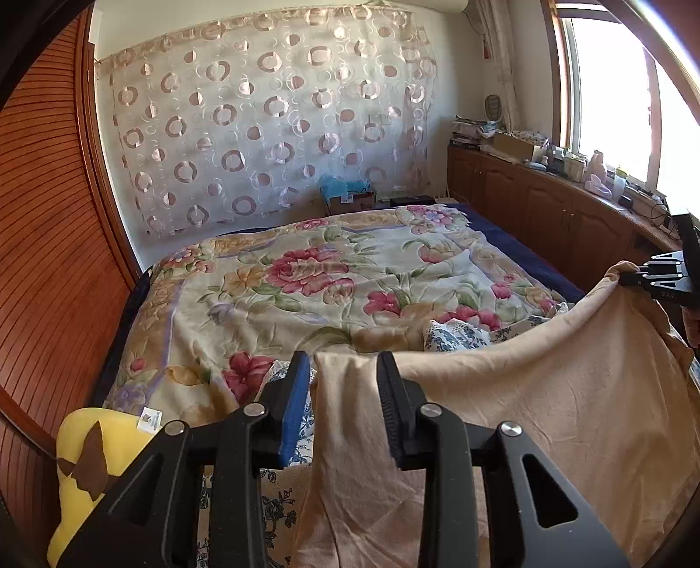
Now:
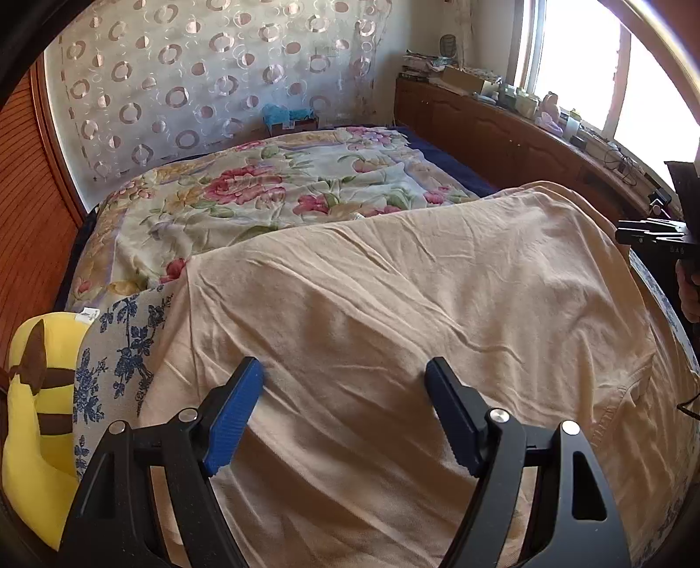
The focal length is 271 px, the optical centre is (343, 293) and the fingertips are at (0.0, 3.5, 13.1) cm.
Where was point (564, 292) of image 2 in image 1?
[634, 448]
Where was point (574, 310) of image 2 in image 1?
[638, 462]
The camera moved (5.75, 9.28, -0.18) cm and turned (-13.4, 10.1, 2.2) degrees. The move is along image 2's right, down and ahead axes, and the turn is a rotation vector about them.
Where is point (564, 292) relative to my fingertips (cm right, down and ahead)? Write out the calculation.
Same point in image 1: (634, 448)
Lens distortion: too large to triangulate
Estimated depth ≈ 16.4 cm
Right of the camera ≈ 17.7 cm
Down from the camera ≈ -0.1 cm
From the fingertips = (right, down, depth) - fingertips = (17.7, -0.1, 16.4) - (0.0, 3.5, 13.1) = (17.7, -3.6, 3.3) cm
Would the fingertips close on that exact spot? no
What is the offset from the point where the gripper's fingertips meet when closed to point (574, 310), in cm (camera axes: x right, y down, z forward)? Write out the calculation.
Same point in image 1: (638, 462)
Lens distortion: too large to triangulate
Estimated depth ≈ 15.2 cm
Right of the camera ≈ 17.8 cm
Down from the camera ≈ 1.3 cm
From the fingertips = (right, down, depth) - fingertips = (17.8, 1.3, 15.2) - (0.0, 3.5, 13.1) = (17.8, -2.2, 2.1) cm
Would the fingertips close on that exact spot? no
